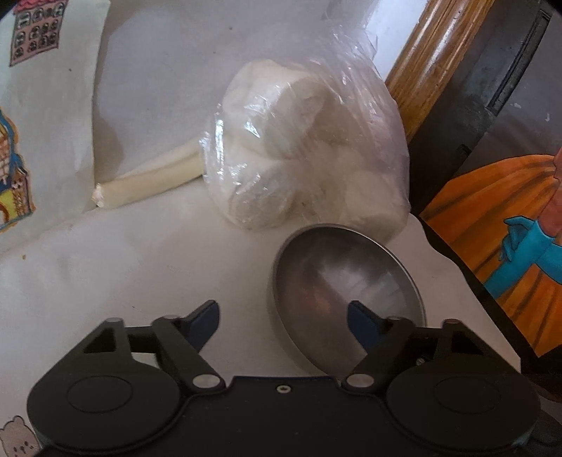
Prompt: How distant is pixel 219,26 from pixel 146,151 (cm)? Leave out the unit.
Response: 12.4

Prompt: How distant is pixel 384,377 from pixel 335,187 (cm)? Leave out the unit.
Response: 17.0

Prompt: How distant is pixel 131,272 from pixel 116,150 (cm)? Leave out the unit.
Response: 9.9

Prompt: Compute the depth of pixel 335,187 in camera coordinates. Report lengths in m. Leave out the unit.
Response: 0.208

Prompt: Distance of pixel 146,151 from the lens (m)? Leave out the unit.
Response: 0.198

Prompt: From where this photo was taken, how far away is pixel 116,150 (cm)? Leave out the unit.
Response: 17.3

